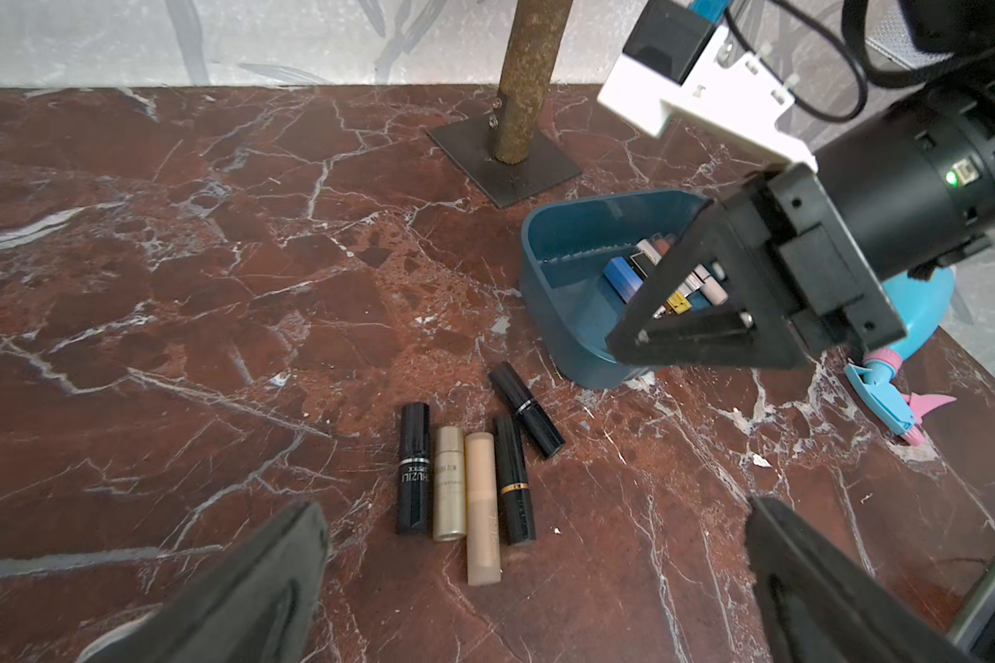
With respect to the gripper tips, the lateral displacement of the pale gold tube at column 451, row 460 is 5 centimetres to the left.
The remaining forward travel before the fingers are even with the pale gold tube at column 451, row 460 is 14 centimetres.
